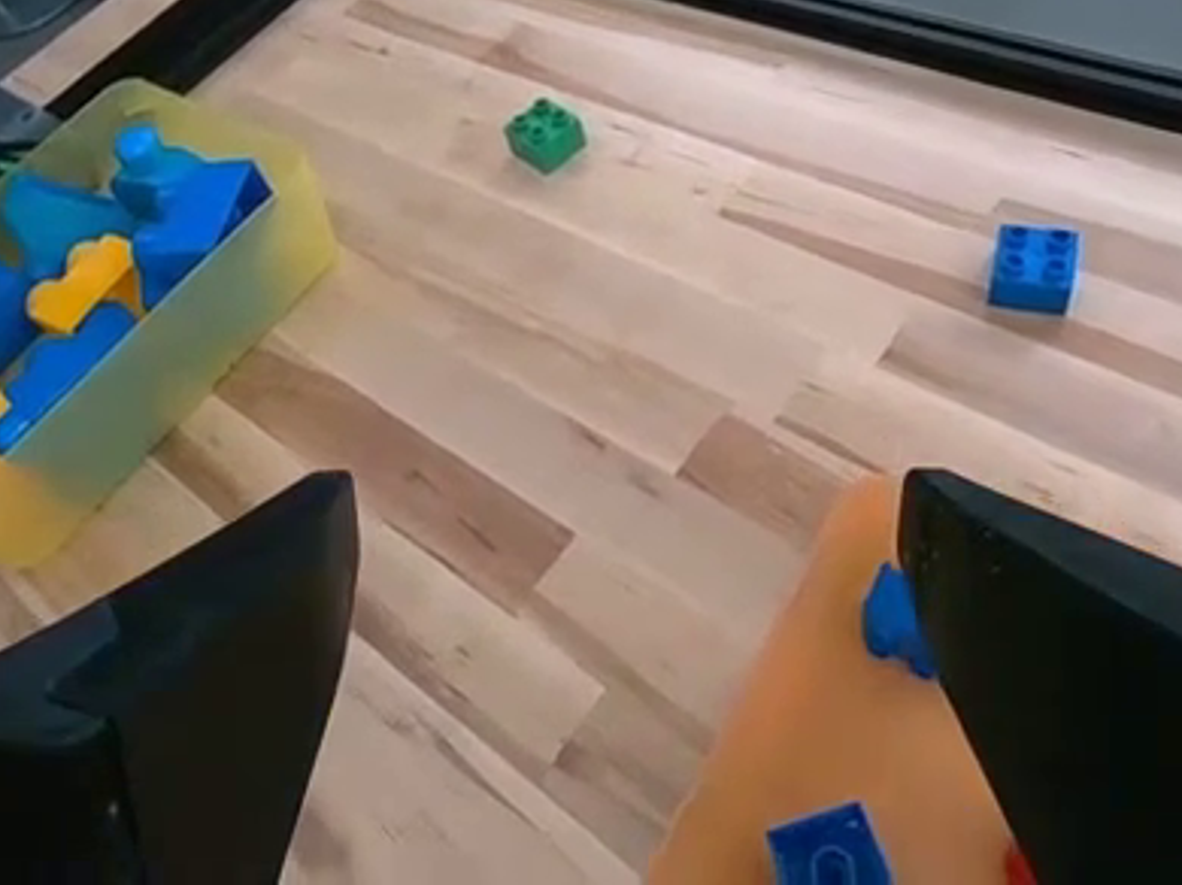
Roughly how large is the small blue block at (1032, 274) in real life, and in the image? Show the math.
Physical span ≈ 3.8 cm
Opposite edges: (1029, 311), (1038, 227)
Span in pixels = sqrt((1038 - 1029)^2 + (311 - 227)^2) = 84 px
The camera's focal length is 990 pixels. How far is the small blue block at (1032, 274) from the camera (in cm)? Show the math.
Depth = focal length * physical span / span in pixels = 990 * 3.8 / 84 = 44.8 cm
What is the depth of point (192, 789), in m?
0.07
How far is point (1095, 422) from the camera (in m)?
0.39
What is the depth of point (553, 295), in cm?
50.2
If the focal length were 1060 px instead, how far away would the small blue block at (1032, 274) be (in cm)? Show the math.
Depth = focal length * physical span / span in pixels = 1060 * 3.8 / 84 = 48.0 cm
